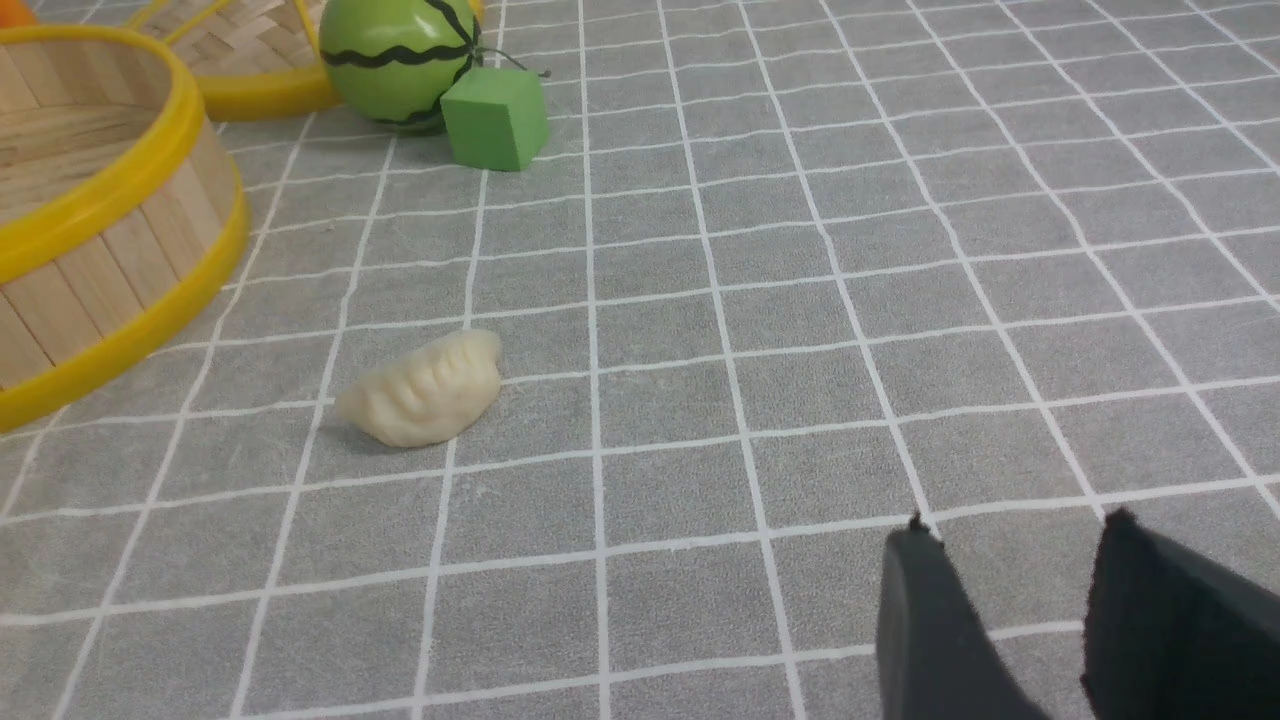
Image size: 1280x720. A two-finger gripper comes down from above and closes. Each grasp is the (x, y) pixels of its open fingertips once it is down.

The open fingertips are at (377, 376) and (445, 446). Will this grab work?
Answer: Yes

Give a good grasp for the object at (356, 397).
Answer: [[398, 351], [476, 441]]

